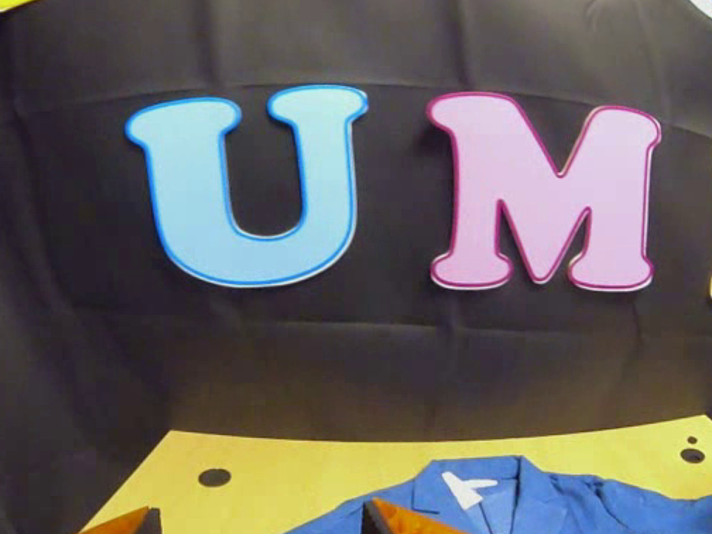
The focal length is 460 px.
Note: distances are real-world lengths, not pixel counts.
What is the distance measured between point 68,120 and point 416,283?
0.600 metres

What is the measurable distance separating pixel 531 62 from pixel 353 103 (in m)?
0.276

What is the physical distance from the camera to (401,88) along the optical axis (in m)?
0.573

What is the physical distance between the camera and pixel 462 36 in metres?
0.553

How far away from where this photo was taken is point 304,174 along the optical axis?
0.600 meters

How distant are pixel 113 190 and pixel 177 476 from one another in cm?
51.9

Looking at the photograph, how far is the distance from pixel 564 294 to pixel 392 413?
1.157ft

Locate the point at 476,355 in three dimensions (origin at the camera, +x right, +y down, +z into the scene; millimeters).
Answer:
(194, 150, 682)

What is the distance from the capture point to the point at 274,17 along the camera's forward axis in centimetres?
54.2

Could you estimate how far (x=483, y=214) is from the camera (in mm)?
613

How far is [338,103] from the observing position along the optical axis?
0.575m

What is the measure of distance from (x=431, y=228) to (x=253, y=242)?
9.85 inches

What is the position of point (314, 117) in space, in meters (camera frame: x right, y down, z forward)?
(-0.047, -0.229, 0.579)

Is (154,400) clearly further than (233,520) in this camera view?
Yes

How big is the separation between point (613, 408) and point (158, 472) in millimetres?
811

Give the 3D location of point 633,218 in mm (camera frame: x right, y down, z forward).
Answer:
(431, -96, 597)

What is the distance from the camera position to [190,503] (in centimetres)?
52.6

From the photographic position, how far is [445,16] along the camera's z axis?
0.547 meters

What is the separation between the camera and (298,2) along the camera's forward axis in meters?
0.537
